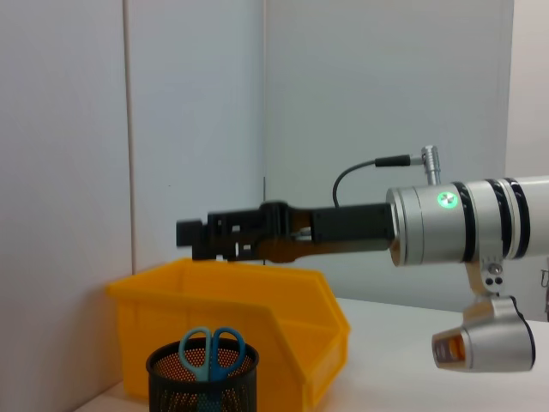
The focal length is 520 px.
**Question:** please estimate depth for point [72, 33]
(in cm)
**Answer:** Roughly 48.3 centimeters.

**Question:** Which would the camera see as farther away: point [544, 220] or point [77, 254]?
**Answer:** Point [77, 254] is further away.

**Question:** From the camera's point of view, how much farther is point [495, 178] than point [127, 339], in cm?
**Answer:** Around 28.8 centimeters, I think.

**Question:** how far away is point [137, 291] from the camera in this shot
(in cm)
**Answer:** Roughly 50.9 centimeters.

**Question:** what depth is point [323, 244] at
(in cm)
**Answer:** I'd say 40.4 centimeters.

**Question:** What's the 3D distance point [544, 220] to point [77, 254], in cm?
**Answer:** About 40.5 centimeters.

**Question:** how far is point [72, 33] from point [323, 244] in real life
(in cm)
**Answer:** Looks like 30.2 centimeters.

